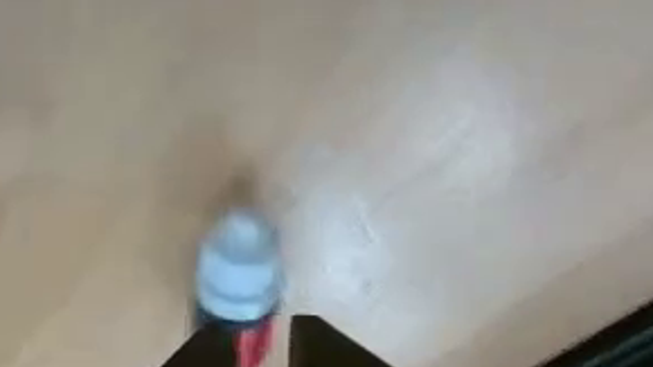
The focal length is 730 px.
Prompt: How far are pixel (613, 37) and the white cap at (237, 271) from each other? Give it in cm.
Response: 8.0 cm

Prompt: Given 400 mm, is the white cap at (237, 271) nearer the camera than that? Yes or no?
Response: Yes

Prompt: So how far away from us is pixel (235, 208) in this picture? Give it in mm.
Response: 149 mm

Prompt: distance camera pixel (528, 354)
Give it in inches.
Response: 9.5 in

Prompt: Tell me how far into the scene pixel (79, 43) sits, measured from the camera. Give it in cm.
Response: 10.8 cm

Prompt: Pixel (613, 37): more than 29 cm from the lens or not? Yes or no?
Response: No

